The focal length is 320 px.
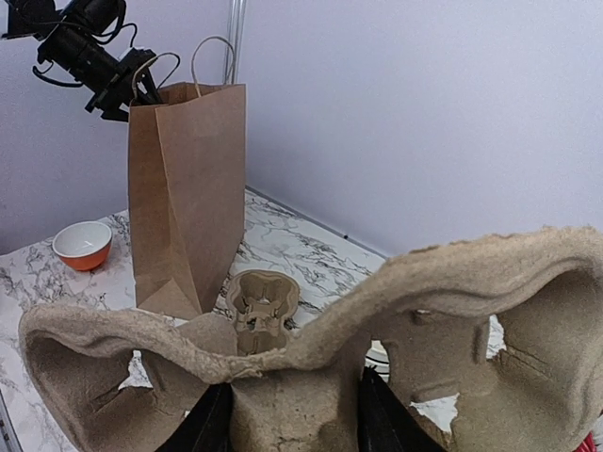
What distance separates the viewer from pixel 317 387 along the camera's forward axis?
6.9 centimetres

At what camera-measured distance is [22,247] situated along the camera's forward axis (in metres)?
0.552

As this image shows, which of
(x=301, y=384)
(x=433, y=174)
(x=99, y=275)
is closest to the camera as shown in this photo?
(x=301, y=384)

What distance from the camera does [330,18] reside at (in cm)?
61.4

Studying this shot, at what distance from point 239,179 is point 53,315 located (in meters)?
0.502

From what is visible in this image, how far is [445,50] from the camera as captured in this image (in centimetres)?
49.1

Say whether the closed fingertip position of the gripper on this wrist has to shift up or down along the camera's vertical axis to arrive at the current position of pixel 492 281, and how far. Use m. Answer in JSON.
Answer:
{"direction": "up", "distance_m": 0.040}

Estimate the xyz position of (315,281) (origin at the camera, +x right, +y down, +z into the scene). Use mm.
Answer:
(39, 104, 583)

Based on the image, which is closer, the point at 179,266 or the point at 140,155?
the point at 140,155

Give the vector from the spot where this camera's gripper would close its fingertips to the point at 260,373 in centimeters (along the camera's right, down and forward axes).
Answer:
(-0.9, -1.6, -2.2)

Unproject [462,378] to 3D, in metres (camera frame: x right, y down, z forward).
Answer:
(0.060, 0.055, 0.096)

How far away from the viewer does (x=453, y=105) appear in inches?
20.42

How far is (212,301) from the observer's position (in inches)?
19.24

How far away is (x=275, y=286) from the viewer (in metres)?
0.506

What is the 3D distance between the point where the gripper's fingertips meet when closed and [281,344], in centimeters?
33.0

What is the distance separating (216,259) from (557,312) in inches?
18.48

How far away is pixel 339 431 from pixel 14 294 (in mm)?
614

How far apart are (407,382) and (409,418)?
0.030 metres

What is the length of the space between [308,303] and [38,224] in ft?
2.013

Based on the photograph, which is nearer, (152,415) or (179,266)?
(152,415)

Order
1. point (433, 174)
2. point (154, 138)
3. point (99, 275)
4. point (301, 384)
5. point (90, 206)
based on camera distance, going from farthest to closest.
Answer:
point (90, 206), point (433, 174), point (99, 275), point (154, 138), point (301, 384)

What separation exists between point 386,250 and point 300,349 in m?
0.672

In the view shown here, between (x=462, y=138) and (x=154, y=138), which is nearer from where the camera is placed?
(x=154, y=138)

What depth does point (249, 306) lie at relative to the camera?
1.516 ft

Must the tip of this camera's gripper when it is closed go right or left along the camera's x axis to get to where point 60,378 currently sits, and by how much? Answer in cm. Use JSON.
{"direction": "left", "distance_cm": 8.8}

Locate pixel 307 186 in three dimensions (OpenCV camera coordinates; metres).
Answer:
(0.034, -0.090, 0.796)

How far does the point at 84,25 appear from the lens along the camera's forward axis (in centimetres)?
31.9
